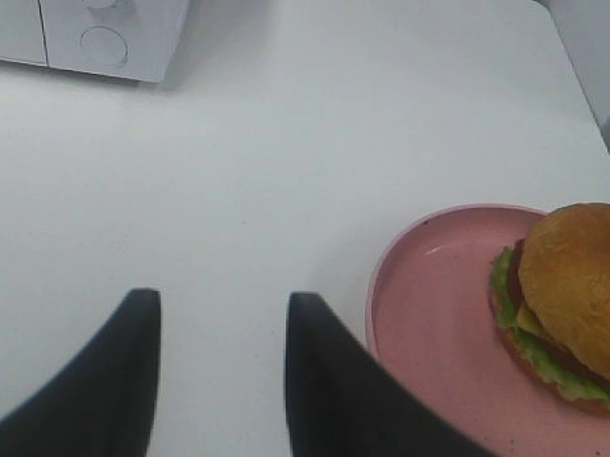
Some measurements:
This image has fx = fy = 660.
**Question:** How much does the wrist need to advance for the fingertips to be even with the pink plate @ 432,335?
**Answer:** Roughly 221 mm ahead of the tips.

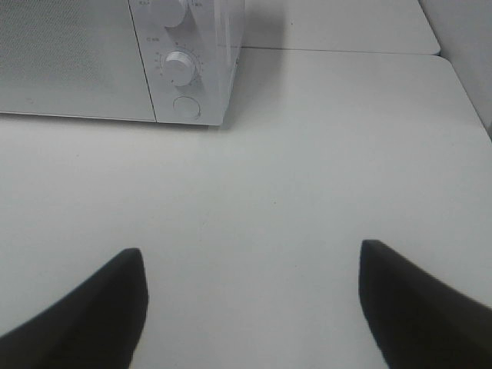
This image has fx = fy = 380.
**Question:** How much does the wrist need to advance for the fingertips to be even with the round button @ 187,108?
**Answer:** Roughly 402 mm ahead of the tips.

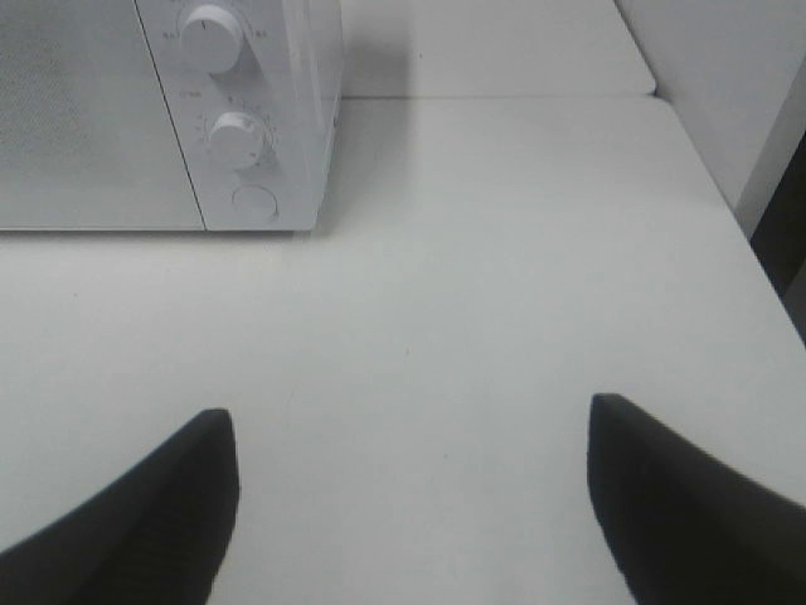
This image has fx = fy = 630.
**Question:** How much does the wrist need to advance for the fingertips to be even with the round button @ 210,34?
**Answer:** Roughly 326 mm ahead of the tips.

